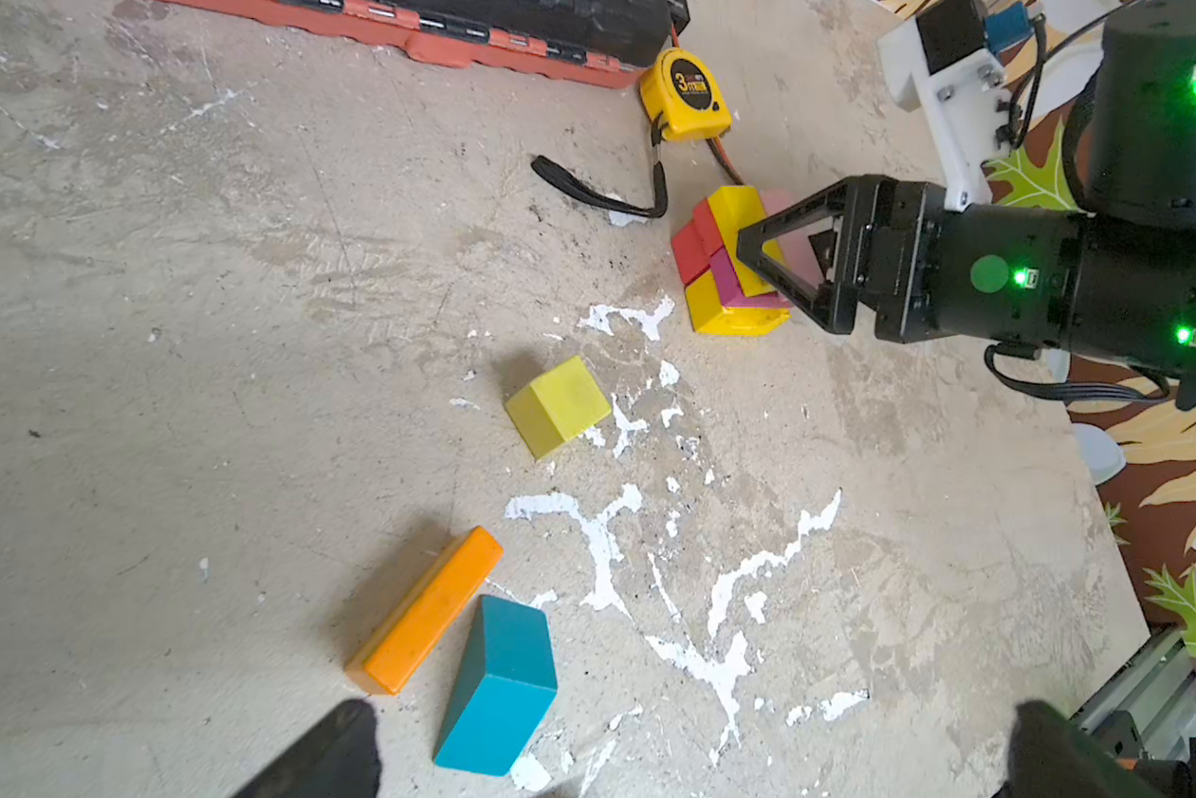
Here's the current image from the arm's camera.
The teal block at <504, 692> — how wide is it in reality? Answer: 3.5 centimeters
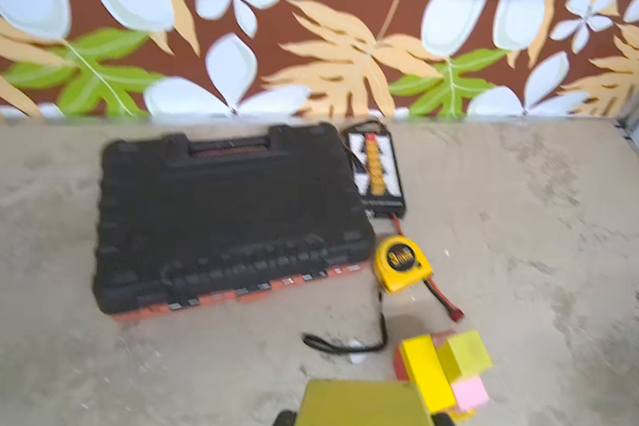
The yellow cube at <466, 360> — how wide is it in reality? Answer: 3.9 centimeters
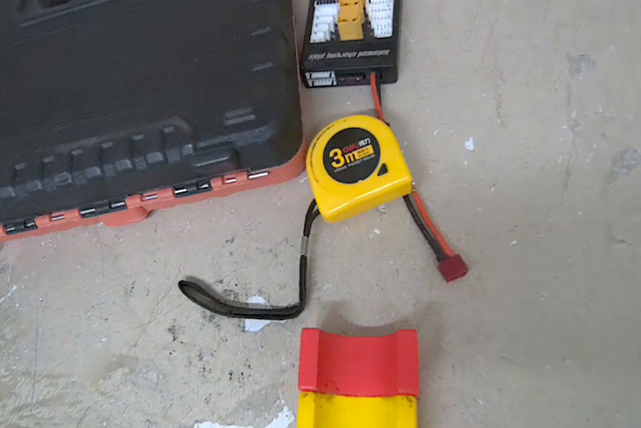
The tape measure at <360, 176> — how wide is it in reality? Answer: 5.5 centimeters
